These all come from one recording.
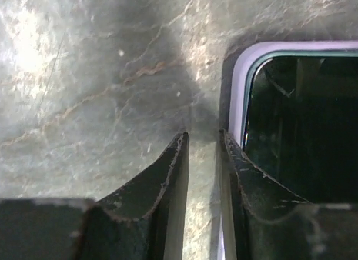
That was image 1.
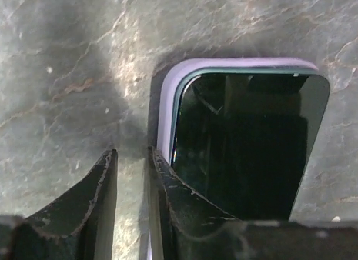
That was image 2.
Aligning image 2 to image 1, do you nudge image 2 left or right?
right
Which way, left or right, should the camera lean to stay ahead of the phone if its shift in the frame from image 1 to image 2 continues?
left
